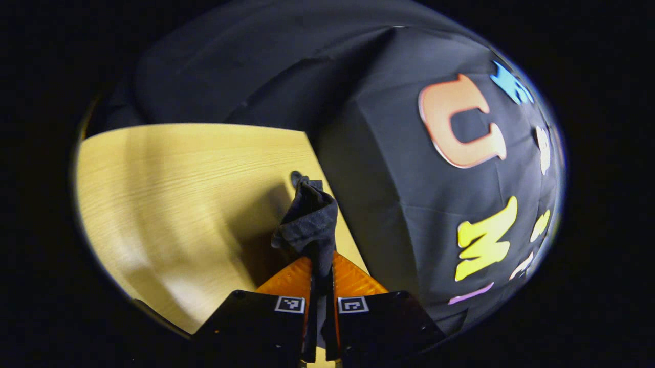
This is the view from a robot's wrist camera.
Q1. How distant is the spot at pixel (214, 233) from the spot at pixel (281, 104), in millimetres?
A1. 471 mm.

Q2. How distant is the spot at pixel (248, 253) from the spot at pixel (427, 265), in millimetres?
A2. 526 mm.

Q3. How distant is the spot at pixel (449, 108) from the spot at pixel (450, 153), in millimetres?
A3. 146 mm.

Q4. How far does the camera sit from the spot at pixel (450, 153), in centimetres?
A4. 33.1 cm.

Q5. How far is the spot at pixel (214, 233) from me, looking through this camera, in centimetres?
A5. 14.7 cm.

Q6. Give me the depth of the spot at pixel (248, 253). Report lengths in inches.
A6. 6.9 in.

